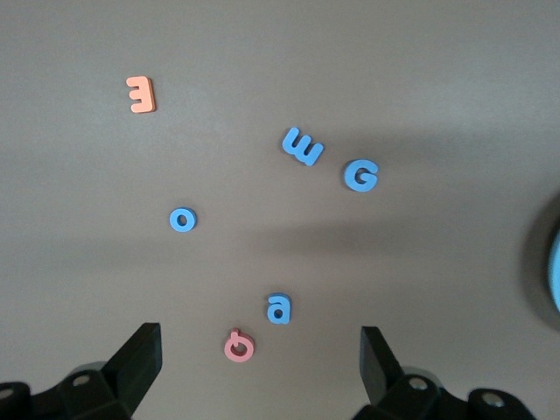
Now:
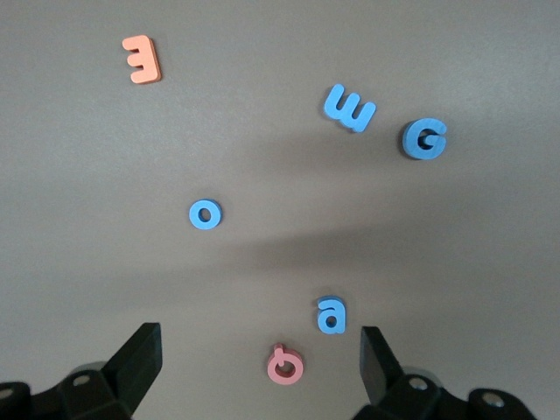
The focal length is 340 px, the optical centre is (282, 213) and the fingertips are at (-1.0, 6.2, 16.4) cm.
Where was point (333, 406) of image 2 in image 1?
[277, 383]
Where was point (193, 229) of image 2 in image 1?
[171, 231]
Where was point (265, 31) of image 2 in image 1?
[240, 80]
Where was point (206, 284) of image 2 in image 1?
[179, 275]
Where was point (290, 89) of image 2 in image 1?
[257, 127]
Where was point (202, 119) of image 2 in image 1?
[185, 144]
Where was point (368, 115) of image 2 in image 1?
[317, 153]
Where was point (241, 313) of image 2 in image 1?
[205, 301]
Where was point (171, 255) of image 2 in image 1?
[152, 250]
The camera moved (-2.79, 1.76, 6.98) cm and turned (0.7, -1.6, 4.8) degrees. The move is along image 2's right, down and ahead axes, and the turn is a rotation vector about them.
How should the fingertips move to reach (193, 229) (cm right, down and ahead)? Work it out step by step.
Same point in image 1: (171, 231)
Lens distortion: small, but the parallax is too slight for a reliable depth
Depth ≈ 28.2 cm
Right of the camera = (x - centre x) · depth / focal length = (193 - 282) · 28.2 / 340 = -7.4 cm
Down from the camera = (y - centre y) · depth / focal length = (229 - 213) · 28.2 / 340 = 1.3 cm
Offset = (right, down, depth) - fingertips = (-7.4, 1.3, 28.2) - (-1.0, 6.2, 16.4) = (-6.4, -4.9, 11.8) cm
Would the fingertips close on that exact spot? no
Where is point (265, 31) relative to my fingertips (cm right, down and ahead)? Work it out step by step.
Same point in image 1: (240, 80)
Lens distortion: small
With the camera's turn undone = (240, 80) rotated by (-0.7, 1.6, -4.8) degrees = (239, 89)
Parallax in y = 89 - 31 = 58 px
Pixels from centre = 89 - 213 = -124 px
Depth = (focal length · move down - pixels from centre · move ahead) / parallax = (340 · 1.76 - (-124) · 6.98) / 58 = (598.4 - (-865.52)) / 58 = 1463.92 / 58 = 25.2 cm
Right of the camera ≈ -1.3 cm
Down from the camera ≈ -13.7 cm
Offset = (right, down, depth) - fingertips = (-1.3, -13.7, 25.2) - (-1.0, 6.2, 16.4) = (-0.3, -19.9, 8.8) cm
Would the fingertips close on that exact spot? no
